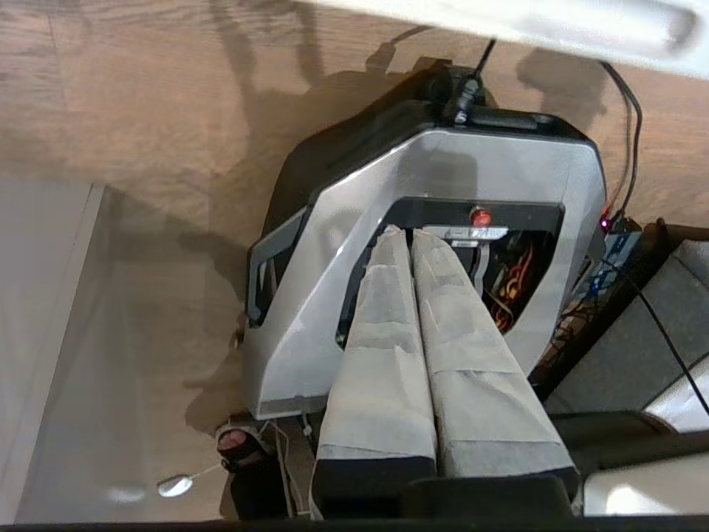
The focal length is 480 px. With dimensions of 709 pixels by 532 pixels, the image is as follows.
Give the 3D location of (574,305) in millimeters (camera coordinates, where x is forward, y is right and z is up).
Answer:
(1206, 561, -101)

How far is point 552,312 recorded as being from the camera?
2.770 feet

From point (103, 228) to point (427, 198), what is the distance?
0.511 meters

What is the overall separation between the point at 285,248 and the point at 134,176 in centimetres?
31.8

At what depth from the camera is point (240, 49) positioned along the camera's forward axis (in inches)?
26.95

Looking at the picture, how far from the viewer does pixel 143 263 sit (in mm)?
900

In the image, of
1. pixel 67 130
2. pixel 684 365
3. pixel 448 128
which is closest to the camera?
pixel 448 128

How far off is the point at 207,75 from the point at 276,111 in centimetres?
11.2

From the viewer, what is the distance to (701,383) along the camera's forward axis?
3.118ft

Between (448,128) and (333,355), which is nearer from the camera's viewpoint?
(448,128)

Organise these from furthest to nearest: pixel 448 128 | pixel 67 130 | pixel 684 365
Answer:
pixel 684 365 > pixel 67 130 > pixel 448 128

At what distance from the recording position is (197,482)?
4.742 feet

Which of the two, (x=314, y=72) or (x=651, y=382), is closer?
(x=314, y=72)

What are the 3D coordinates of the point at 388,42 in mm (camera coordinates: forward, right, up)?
(720, 51, 335)

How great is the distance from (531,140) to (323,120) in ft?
1.127

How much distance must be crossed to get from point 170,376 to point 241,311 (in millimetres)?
265

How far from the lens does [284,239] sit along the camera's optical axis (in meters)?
0.644

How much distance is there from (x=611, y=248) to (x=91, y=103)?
3.435 feet

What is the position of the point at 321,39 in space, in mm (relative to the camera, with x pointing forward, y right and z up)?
(698, -47, 328)

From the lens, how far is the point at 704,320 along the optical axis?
37.84 inches

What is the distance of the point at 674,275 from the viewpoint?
3.425ft

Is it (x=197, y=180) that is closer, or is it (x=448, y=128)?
(x=448, y=128)

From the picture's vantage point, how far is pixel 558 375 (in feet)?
4.436
